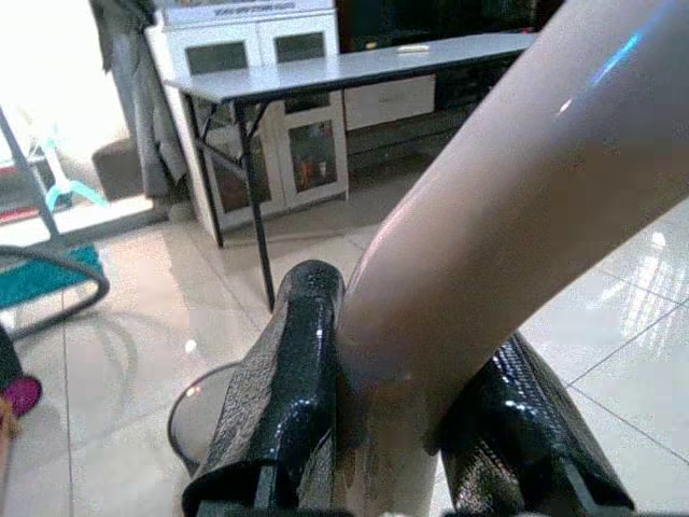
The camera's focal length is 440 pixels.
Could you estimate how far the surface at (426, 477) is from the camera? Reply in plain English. Along the camera's viewing axis, the surface at (426, 477) is 3.2in out.
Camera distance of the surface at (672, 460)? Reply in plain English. As far as I can tell, the surface at (672, 460) is 32.4in from the camera.
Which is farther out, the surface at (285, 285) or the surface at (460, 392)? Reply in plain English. Of the surface at (285, 285) and the surface at (460, 392), the one with the larger depth is the surface at (285, 285).
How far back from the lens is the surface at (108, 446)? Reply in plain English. The surface at (108, 446) appears at a camera distance of 38.3in.
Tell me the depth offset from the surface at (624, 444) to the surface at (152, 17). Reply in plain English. The additional distance from the camera to the surface at (152, 17), beyond the surface at (624, 444), is 29.5in.
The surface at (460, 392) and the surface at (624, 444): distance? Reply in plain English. The actual distance between the surface at (460, 392) and the surface at (624, 444) is close to 40.2in.
